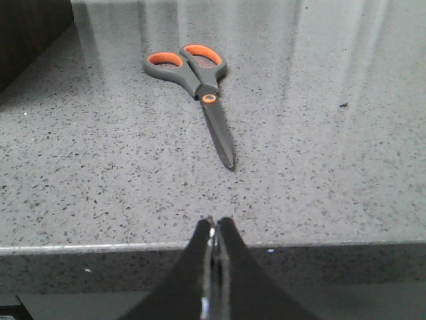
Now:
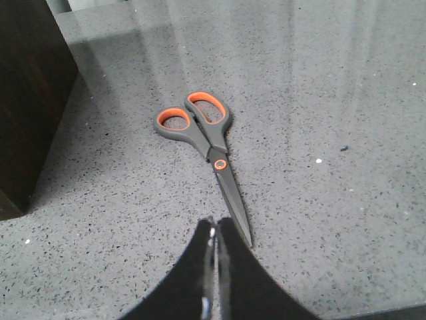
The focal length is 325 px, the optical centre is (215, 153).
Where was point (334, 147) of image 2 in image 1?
[333, 103]
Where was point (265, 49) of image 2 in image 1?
[270, 29]
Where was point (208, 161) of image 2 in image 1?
[195, 98]
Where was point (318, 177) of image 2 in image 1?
[314, 124]
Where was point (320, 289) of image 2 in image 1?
[307, 213]
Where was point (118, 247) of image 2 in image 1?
[77, 155]
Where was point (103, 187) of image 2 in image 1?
[74, 105]
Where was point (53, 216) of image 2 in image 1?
[9, 121]
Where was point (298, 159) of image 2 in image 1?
[294, 108]
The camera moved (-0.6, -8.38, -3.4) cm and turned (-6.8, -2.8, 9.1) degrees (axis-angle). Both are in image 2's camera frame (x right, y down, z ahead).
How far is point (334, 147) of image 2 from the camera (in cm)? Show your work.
Same point in image 1: (333, 103)
Lens distortion: small
Corrected for the turn = (333, 103) rotated by (6.8, 2.8, -9.1) degrees = (342, 41)
Shift in y = 41 - 147 = -106 px
Pixels from centre = 41 - 153 = -112 px
Depth = (focal length · move down - pixels from centre · move ahead) / shift = (325 · (-8.38) - (-112) · (-3.4)) / (-106) = (-2723.5 - 380.8) / (-106) = -3104.3 / (-106) = 29.3 cm
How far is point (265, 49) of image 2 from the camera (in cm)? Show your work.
Same point in image 1: (270, 29)
Lens distortion: small
Corrected for the turn = (270, 29) rotated by (6.8, 2.8, -9.1) degrees = (265, -28)
Shift in y = -28 - 49 = -77 px
Pixels from centre = -28 - 153 = -181 px
Depth = (focal length · move down - pixels from centre · move ahead) / shift = (325 · (-8.38) - (-181) · (-3.4)) / (-77) = (-2723.5 - 615.4) / (-77) = -3338.9 / (-77) = 43.4 cm
